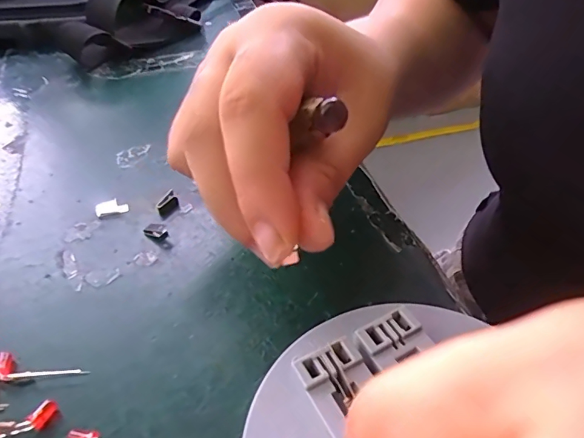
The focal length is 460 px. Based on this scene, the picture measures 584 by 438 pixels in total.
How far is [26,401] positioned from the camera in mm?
157

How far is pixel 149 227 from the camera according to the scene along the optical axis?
0.712ft

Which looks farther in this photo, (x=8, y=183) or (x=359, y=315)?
(x=8, y=183)

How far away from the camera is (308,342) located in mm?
161

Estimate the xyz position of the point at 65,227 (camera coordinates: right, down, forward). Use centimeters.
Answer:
(-10.8, 0.4, 21.8)

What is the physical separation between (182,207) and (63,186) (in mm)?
68

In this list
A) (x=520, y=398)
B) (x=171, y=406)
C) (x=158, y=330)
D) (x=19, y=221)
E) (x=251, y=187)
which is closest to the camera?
(x=520, y=398)

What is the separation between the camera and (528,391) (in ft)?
0.234

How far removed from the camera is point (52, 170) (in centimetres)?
25.0

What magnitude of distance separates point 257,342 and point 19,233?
0.129 metres

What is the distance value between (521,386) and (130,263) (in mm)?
169

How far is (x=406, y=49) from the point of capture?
0.973 ft

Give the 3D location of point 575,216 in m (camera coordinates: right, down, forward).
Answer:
(0.121, -0.001, 0.196)

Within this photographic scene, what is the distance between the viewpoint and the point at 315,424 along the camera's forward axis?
139 mm

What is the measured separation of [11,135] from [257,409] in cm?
23.6

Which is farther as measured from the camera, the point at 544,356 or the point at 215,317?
the point at 215,317

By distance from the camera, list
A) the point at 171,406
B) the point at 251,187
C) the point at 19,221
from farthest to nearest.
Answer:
the point at 19,221
the point at 171,406
the point at 251,187

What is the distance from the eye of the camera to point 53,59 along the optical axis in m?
0.354

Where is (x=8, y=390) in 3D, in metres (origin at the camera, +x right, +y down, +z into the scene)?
(-0.099, 0.060, 0.161)

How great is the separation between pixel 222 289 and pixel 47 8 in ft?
1.030

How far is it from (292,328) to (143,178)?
12.2cm

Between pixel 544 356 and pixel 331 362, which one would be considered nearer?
pixel 544 356

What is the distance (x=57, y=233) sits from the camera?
216mm
